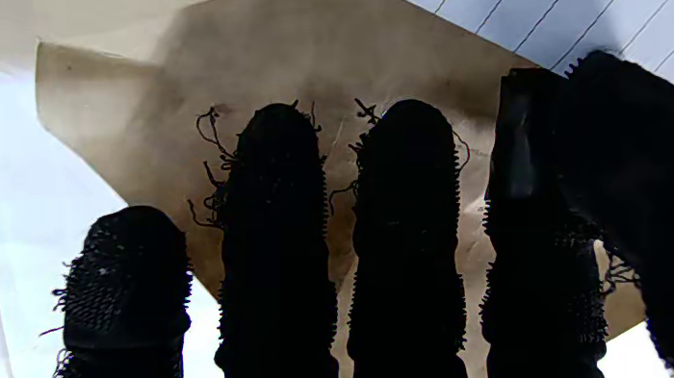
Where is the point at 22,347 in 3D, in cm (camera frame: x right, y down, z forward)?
(-27.5, 14.0, 50.3)

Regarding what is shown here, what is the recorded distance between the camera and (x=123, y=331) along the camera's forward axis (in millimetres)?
104

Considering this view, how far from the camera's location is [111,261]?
0.101m

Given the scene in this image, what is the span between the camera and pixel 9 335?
498mm

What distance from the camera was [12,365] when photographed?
50.4cm

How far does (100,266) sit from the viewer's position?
10.1 cm

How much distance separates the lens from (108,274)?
0.101 metres

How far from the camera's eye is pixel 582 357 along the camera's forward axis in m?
0.104

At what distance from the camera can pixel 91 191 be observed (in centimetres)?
49.1

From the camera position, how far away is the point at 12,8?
0.447m
